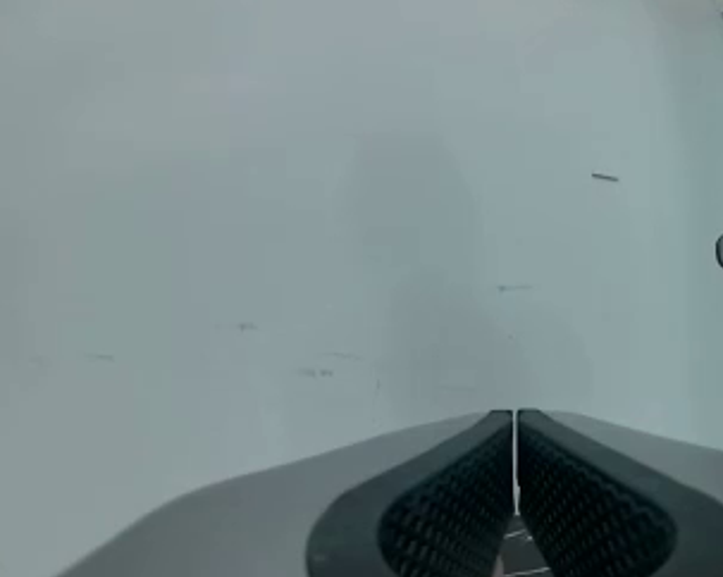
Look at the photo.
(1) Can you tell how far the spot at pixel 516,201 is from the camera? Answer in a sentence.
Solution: In this image, the depth of the spot at pixel 516,201 is roughly 69.1 centimeters.
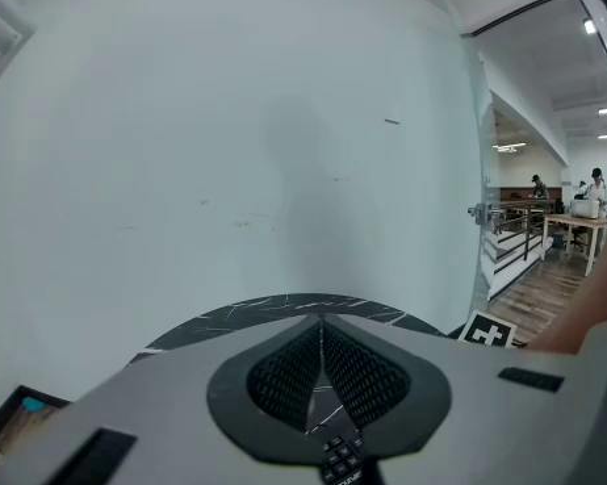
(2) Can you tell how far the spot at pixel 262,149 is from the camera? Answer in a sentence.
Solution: In this image, the depth of the spot at pixel 262,149 is roughly 63.6 centimeters.
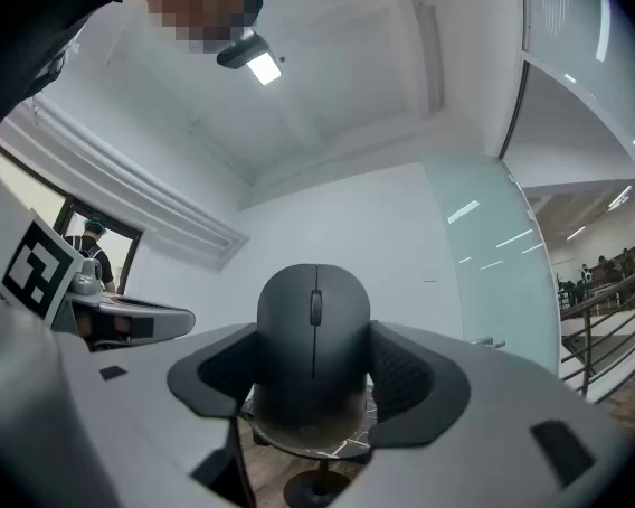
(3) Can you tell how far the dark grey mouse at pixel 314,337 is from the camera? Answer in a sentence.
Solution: In this image, the depth of the dark grey mouse at pixel 314,337 is roughly 8.8 centimeters.
